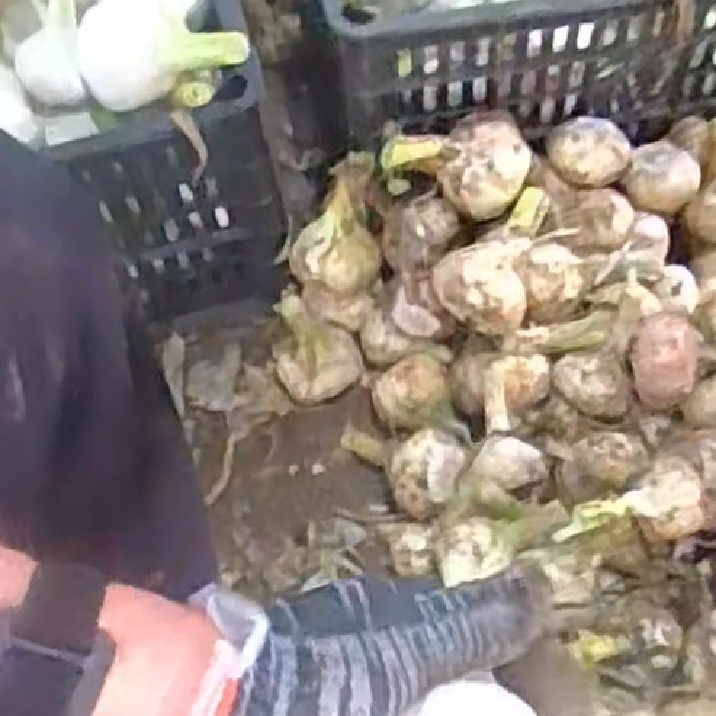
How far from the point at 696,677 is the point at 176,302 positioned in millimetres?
431

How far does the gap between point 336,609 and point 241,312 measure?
1.562 feet

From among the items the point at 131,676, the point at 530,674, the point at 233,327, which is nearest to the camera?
the point at 131,676

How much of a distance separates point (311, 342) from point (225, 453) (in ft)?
0.332

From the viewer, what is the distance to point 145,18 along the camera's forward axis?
626 millimetres

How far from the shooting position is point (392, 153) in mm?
671

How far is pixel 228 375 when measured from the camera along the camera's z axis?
763 mm

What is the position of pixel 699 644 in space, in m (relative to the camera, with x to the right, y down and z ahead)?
(0.187, 0.157, 0.557)

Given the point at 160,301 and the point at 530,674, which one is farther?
the point at 160,301

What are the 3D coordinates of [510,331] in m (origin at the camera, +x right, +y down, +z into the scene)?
(0.101, -0.017, 0.675)

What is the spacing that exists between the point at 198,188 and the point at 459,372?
8.48 inches

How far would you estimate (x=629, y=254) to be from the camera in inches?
27.16

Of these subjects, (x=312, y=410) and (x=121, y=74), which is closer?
(x=121, y=74)

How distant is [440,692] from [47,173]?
22.2 centimetres

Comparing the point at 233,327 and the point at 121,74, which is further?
the point at 233,327

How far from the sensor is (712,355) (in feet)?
2.060

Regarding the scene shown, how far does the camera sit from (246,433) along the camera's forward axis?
29.34 inches

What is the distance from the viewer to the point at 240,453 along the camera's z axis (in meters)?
0.736

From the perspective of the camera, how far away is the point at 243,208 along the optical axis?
695mm

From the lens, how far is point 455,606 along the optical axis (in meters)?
0.321

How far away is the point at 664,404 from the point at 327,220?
0.857 feet

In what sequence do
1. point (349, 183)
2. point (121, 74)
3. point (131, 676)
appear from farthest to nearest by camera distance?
point (349, 183) > point (121, 74) > point (131, 676)

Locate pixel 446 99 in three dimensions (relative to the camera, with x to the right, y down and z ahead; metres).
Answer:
(0.062, -0.181, 0.722)
